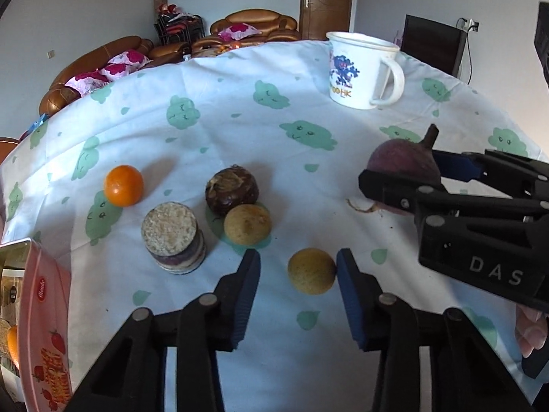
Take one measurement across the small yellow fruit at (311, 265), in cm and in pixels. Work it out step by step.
Actual size ≈ 2.5 cm
Edge pixels: (311, 247), (311, 295)
Size in the image = 295 - 247 = 48 px
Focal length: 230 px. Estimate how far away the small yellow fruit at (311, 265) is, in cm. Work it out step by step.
Depth = focal length × actual size / size in the image = 230 × 2.5 / 48 = 12.0 cm
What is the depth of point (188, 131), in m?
0.236
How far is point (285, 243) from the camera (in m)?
0.149
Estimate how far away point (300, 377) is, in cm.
9.2
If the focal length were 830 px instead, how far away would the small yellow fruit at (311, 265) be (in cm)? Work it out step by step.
Depth = focal length × actual size / size in the image = 830 × 2.5 / 48 = 43.2 cm
